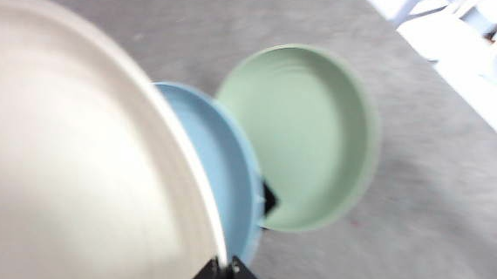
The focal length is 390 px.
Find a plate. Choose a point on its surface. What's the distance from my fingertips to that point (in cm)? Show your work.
Where the fingertips would meet: at (224, 269), depth ≈ 13.3 cm
Plate: at (303, 112), depth ≈ 43.0 cm
Forward = object depth - fingertip depth = 43.0 - 13.3 = 29.7 cm
Right of the fingertips ≈ 8.6 cm
Down from the fingertips ≈ -11.1 cm
Total distance = √(forward² + right² + down²) = √(29.7² + 8.6² + (-11.1)²) = 32.9 cm
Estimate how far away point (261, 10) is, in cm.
72.8
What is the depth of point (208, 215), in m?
0.137
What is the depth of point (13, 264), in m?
0.165
